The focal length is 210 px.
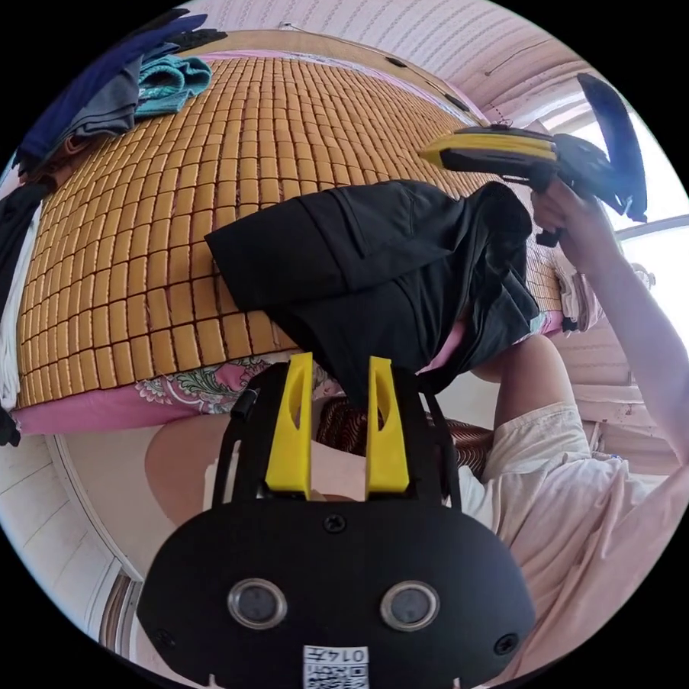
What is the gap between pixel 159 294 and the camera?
0.153m

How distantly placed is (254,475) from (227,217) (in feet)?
0.774

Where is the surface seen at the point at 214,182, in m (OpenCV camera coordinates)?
(-0.148, -0.186, 0.177)

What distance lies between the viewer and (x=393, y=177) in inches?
10.94

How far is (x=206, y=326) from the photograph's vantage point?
0.170 meters

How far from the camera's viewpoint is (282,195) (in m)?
0.209

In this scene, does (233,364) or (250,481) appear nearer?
(250,481)

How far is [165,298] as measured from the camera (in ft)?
0.511

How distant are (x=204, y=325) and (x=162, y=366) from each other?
2.16 inches

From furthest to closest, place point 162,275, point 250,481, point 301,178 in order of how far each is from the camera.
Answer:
point 301,178
point 162,275
point 250,481

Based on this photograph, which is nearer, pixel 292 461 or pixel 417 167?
pixel 292 461

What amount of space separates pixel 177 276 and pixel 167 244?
0.133 feet

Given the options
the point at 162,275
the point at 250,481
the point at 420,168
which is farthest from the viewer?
the point at 420,168

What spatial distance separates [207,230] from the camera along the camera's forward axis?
17.5 cm

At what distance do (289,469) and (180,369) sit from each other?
16.1cm

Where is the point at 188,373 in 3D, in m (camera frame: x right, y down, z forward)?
(-0.141, 0.025, 0.164)

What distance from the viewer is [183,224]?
0.165 metres

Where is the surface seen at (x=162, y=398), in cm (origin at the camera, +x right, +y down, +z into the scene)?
(-17.4, 5.0, 15.8)

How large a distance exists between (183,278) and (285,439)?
187 mm

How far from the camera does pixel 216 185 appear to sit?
0.179 m

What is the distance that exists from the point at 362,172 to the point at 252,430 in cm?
34.3

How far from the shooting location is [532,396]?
1.052 feet

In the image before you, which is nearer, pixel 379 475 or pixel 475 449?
pixel 379 475
